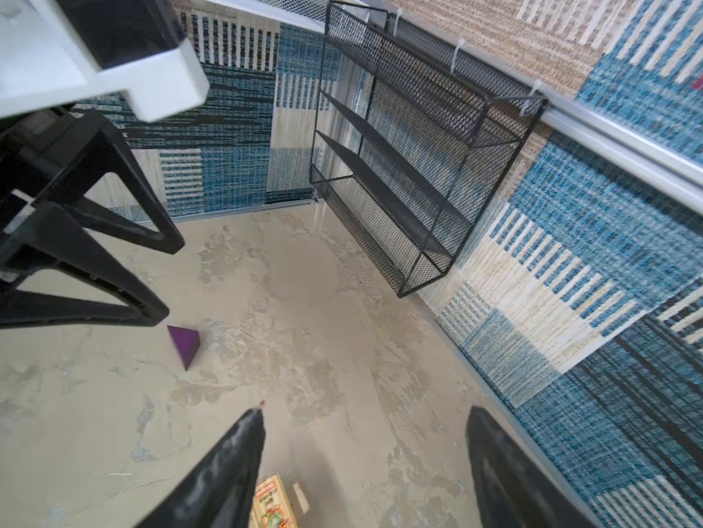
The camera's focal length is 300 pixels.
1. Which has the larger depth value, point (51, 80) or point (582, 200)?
point (582, 200)
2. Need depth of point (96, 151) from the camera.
7 inches
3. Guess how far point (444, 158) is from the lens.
20 inches
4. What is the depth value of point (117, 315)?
6 inches
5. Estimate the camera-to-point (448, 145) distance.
20 inches
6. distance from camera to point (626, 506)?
16 inches
